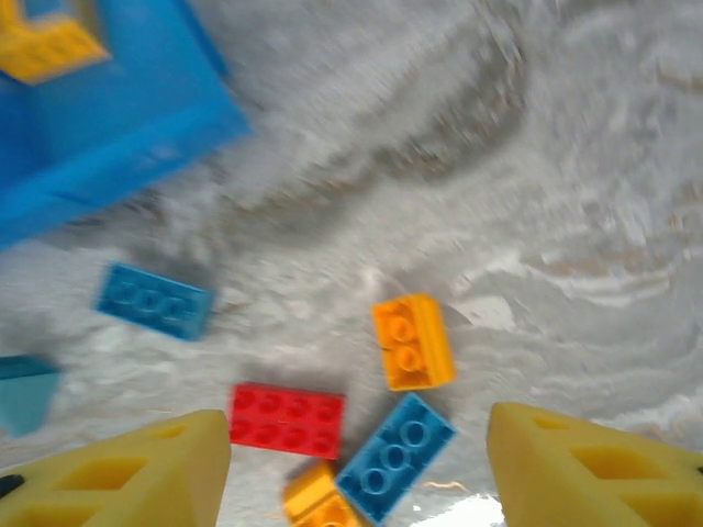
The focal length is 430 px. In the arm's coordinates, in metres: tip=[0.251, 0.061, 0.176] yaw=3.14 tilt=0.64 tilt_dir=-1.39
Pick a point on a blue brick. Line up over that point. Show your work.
Blue brick: at (413, 434)
Spot straight below the gripper: (393, 377)
Error right in the picture: about 0.009 m
Error up in the picture: about -0.029 m
Picture right, in the arm's axes = (cos(yaw), sin(yaw)) = (cos(3.14), sin(3.14)) = (-1.000, 0.002)
Picture up, in the arm's axes = (-sin(yaw), cos(yaw)) = (-0.002, -1.000)
Move = error right * picture right + error up * picture up = 0.009 * (-1.000, 0.002) + (-0.029) * (-0.002, -1.000) = (-0.009, 0.029) m
New position = tip + move = (0.251, 0.061) + (-0.009, 0.029) = (0.242, 0.090) m
Length of the move = sqrt((-0.009)^2 + 0.029^2) = 0.030 m
Lined up before the move (within 0.02 m)? 0.030 >= 0.02, so no
